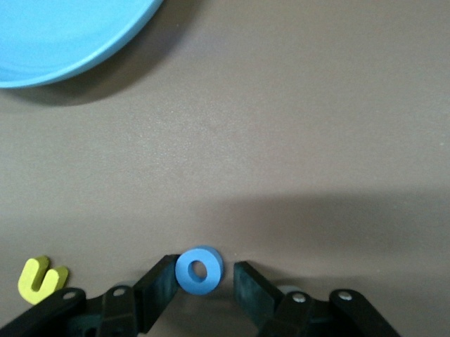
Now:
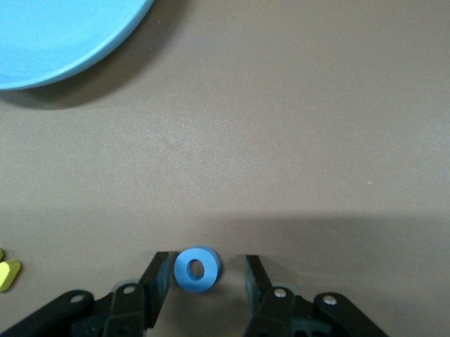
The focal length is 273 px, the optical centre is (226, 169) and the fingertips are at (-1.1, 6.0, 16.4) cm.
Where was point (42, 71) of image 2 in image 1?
[57, 65]
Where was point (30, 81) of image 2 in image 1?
[44, 77]
